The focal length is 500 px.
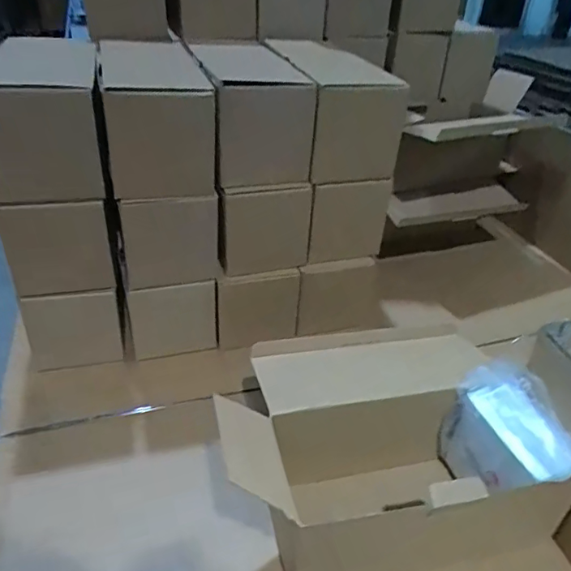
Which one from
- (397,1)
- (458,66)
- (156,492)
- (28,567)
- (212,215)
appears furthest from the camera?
(458,66)

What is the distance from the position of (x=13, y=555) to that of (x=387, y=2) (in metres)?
0.743

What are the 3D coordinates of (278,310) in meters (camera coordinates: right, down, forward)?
(-0.008, 0.028, 0.563)

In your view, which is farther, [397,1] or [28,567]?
[397,1]

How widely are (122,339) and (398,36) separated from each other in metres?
0.566

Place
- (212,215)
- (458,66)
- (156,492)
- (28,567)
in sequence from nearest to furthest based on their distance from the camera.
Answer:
(28,567) < (156,492) < (212,215) < (458,66)

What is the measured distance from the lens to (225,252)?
0.526m

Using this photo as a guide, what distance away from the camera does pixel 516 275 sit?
2.651 ft

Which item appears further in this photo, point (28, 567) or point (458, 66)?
point (458, 66)

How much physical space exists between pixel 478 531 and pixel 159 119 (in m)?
0.431

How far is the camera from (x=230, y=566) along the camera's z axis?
37.7 cm

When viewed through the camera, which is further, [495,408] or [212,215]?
[212,215]

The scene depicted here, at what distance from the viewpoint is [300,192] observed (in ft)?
1.657

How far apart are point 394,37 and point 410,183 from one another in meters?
0.211

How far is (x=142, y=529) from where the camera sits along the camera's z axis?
1.318ft

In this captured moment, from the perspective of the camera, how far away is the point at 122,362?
0.536m

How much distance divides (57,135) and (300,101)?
223 millimetres

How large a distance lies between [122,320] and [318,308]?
21.2 cm

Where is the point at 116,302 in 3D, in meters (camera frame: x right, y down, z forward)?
(-0.170, 0.018, 0.500)

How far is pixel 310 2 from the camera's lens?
833 millimetres

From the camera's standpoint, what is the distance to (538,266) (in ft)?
2.644

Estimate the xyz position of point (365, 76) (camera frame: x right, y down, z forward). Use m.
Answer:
(0.073, -0.191, 0.455)

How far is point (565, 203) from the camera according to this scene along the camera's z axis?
75.6 centimetres
